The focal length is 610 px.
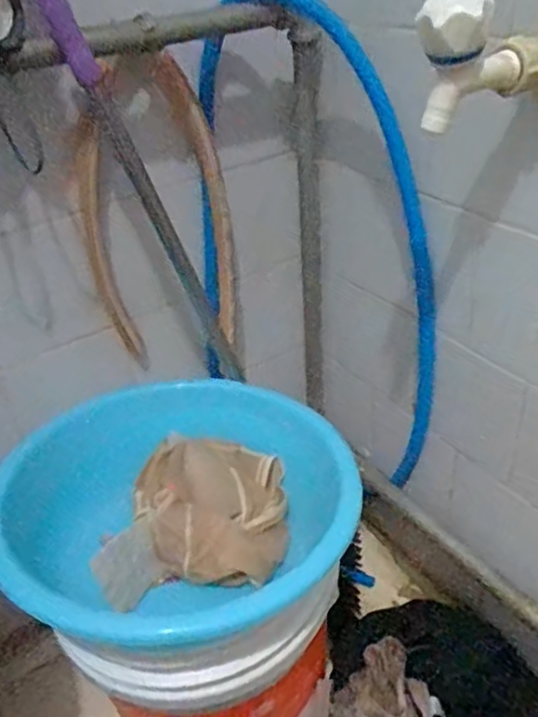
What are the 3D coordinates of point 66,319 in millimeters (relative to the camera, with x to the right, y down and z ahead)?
(-240, -47, 717)

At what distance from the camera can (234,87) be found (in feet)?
2.208

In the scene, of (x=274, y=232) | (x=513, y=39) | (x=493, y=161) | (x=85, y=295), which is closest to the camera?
(x=513, y=39)

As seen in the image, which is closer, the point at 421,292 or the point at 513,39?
the point at 513,39

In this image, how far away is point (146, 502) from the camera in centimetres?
64.9

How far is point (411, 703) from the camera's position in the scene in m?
0.710

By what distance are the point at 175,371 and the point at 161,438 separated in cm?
14.6

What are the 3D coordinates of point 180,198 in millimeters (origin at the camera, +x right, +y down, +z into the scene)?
(-100, -181, 685)

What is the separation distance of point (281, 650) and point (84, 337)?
423 millimetres

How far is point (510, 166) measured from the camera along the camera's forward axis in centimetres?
51.3

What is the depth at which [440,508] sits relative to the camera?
0.791 metres

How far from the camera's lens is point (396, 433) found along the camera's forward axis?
2.736 ft

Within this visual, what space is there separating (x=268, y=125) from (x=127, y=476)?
44.9 centimetres

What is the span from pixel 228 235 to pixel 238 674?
46.9 centimetres

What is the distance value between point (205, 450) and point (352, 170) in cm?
36.6

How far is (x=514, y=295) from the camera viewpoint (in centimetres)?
57.3

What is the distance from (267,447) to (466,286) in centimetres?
28.5

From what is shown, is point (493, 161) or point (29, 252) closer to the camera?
point (493, 161)

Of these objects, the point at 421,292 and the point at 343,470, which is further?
the point at 421,292

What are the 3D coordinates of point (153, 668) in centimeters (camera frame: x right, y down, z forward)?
(-9.6, 25.8, 50.9)

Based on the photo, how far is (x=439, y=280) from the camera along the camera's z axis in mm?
639

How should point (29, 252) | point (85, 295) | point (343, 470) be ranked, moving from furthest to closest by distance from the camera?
point (85, 295), point (29, 252), point (343, 470)

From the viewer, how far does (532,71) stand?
1.372 ft
